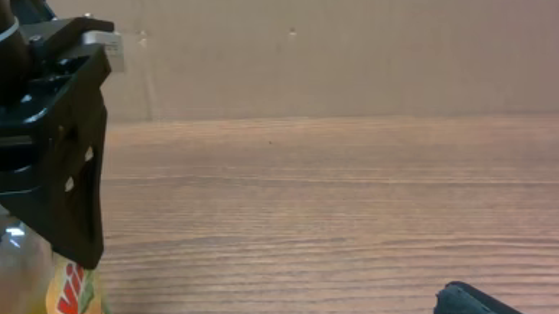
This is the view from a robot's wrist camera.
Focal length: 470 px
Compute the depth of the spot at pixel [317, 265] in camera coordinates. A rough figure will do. The camera is 38cm from the spot at pixel [317, 265].
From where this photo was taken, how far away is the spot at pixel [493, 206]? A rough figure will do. About 46cm.
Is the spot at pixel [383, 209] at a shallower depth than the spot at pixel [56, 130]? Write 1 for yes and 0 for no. 0
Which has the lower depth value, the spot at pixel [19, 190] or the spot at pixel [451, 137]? The spot at pixel [19, 190] is closer.
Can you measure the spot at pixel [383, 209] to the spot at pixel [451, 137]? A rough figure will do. ~18cm
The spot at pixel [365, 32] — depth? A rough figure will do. Roughly 59cm.
